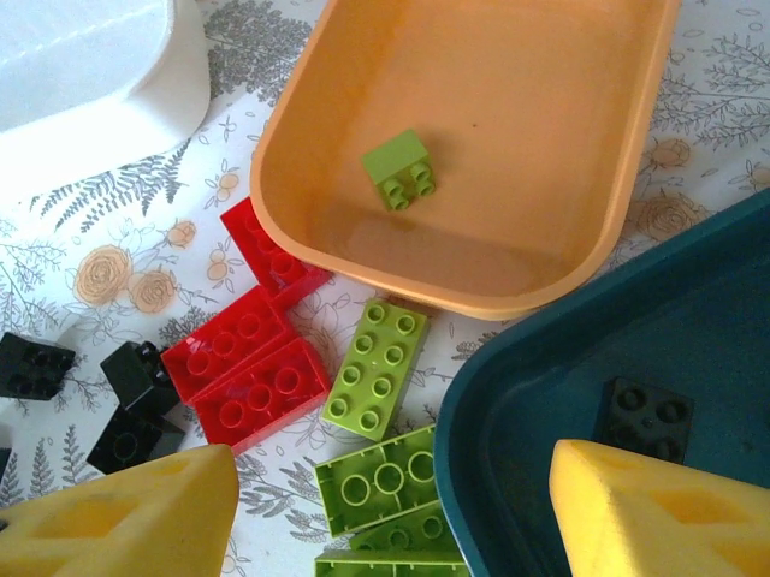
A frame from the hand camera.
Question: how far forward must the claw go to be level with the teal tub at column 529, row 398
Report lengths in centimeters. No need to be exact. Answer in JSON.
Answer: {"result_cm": 11}

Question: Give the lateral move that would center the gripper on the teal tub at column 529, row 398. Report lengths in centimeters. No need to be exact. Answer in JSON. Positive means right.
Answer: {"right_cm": 7}

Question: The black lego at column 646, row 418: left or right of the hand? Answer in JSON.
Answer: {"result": "right"}

